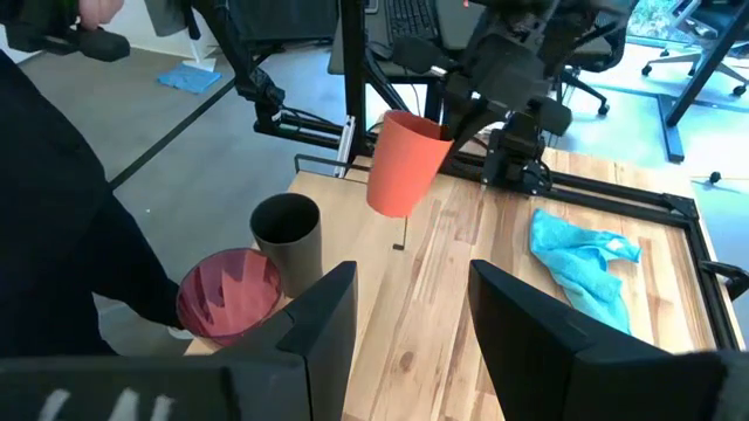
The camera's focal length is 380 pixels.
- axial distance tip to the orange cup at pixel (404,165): 28.3 centimetres.
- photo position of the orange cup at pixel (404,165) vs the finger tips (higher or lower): Higher.
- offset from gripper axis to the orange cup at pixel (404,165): Right 1.3 centimetres, then down 3.7 centimetres.
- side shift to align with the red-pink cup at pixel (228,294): Left 15.0 centimetres.
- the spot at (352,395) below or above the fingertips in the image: Below.
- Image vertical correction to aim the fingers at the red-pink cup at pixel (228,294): Down.
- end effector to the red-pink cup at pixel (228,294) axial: 20.2 centimetres.
